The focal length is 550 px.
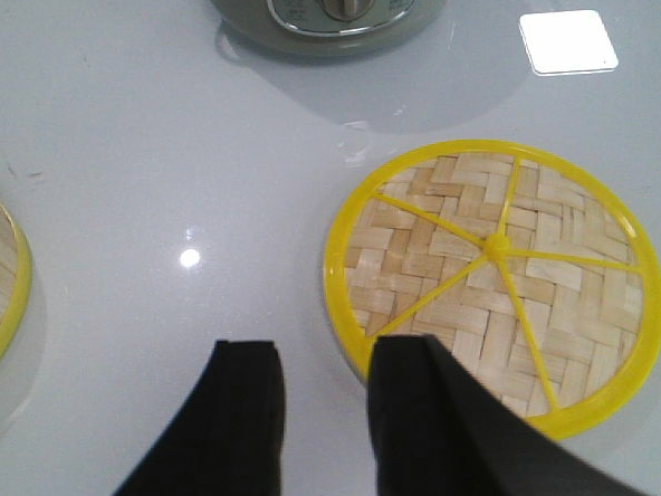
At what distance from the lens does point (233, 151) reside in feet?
1.50

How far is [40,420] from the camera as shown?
1.159ft

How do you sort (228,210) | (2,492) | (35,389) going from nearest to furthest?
(2,492)
(35,389)
(228,210)

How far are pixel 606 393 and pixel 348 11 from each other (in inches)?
12.51

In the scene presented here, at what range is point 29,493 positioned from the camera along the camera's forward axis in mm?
333

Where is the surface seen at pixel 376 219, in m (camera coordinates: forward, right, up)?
(0.388, 0.033, 0.020)

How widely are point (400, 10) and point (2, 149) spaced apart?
1.158 feet

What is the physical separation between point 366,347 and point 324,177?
0.15m

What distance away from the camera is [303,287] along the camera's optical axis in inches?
15.48

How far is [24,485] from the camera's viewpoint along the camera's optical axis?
335 millimetres

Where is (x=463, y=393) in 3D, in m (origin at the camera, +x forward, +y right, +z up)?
(0.090, 0.021, -0.023)

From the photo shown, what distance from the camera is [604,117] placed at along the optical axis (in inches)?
18.07

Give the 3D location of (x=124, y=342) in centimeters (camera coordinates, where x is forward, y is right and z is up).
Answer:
(37.7, -14.1, -6.4)

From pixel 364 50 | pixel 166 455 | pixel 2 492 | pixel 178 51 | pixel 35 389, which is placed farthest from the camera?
pixel 178 51

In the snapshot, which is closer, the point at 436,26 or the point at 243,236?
the point at 243,236

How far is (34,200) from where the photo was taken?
0.44m

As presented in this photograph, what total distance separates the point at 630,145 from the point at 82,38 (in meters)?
0.50

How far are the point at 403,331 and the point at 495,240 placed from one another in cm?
8.1

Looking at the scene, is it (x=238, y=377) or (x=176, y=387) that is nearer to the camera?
(x=238, y=377)

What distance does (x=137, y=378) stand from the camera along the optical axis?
1.197 ft

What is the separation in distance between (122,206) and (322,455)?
0.799 feet

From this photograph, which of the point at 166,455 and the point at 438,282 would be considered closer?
the point at 166,455

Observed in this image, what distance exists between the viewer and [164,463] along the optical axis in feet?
0.25
